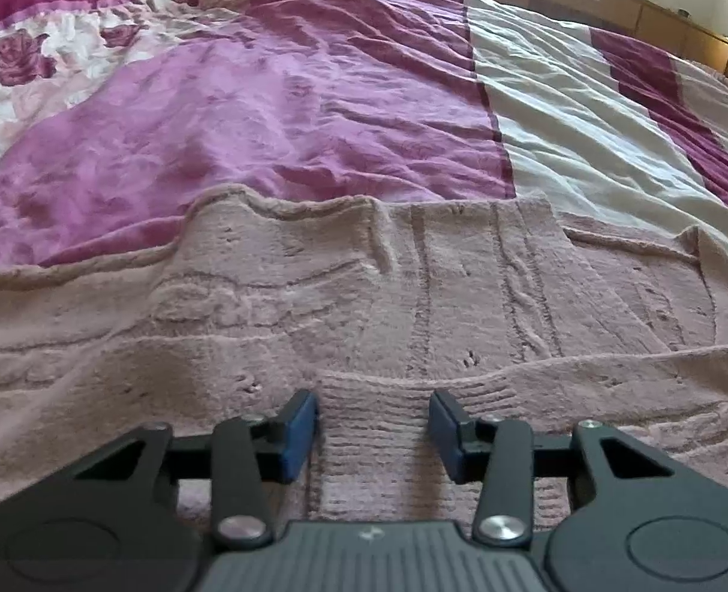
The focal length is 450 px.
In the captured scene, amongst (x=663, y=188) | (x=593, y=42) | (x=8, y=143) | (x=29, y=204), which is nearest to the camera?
(x=29, y=204)

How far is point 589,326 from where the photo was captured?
214mm

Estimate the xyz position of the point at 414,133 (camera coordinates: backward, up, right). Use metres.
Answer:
(-0.362, 0.139, 0.043)

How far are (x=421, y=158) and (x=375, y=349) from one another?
0.203 m

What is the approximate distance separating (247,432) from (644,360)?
0.200m

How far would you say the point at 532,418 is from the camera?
0.562 ft

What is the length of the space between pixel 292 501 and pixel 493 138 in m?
0.355

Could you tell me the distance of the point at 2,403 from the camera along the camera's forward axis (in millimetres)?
137

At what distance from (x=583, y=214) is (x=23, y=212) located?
40.4 cm

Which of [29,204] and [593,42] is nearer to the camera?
[29,204]

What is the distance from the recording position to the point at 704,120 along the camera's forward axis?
24.61 inches

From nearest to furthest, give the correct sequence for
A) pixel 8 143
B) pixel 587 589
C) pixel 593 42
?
1. pixel 587 589
2. pixel 8 143
3. pixel 593 42

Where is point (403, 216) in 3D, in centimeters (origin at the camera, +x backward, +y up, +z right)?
(-26.0, 4.7, 2.3)

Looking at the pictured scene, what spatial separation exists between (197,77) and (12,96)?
0.750 ft

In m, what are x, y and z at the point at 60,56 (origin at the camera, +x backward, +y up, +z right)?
(-0.459, 0.341, -0.438)

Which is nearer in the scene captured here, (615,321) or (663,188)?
(615,321)

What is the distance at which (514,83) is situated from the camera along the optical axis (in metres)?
0.516

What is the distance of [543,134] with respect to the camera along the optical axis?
410mm

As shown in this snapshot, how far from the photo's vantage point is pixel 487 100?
0.447m

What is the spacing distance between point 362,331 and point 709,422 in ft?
0.609

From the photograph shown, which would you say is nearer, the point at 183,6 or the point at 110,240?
the point at 110,240

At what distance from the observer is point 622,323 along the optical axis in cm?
21.8

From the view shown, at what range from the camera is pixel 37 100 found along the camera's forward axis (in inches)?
14.43
